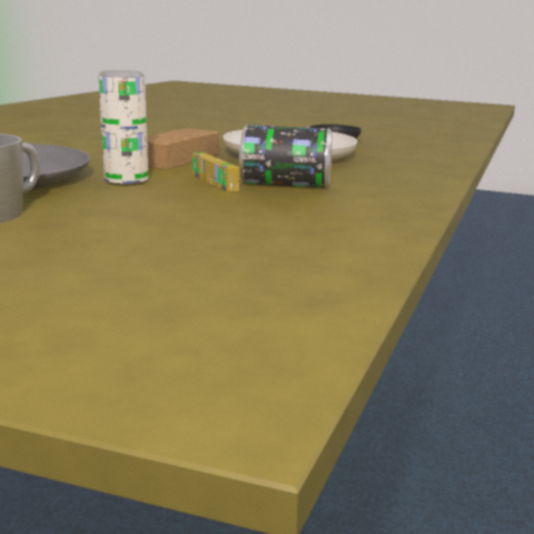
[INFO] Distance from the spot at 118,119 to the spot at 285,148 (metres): 0.199
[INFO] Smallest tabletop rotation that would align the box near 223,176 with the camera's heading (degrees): 29
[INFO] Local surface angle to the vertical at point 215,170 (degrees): 1
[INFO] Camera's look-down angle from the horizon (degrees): 19
